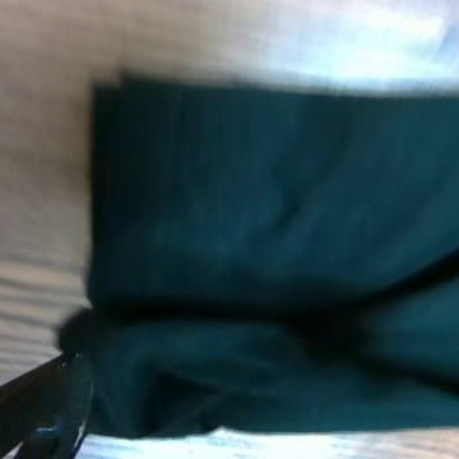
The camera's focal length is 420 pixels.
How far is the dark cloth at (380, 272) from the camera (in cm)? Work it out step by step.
True size: about 14.1 cm
Opposite edges: (376, 428), (386, 98)
Size in pixels = sqrt((386 - 376)^2 + (428 - 98)^2) = 330 px
Depth = focal length * true size / size in pixels = 420 * 14.1 / 330 = 17.9 cm
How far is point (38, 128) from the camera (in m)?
0.139
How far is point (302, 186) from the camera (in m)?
0.158
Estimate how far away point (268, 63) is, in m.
0.148
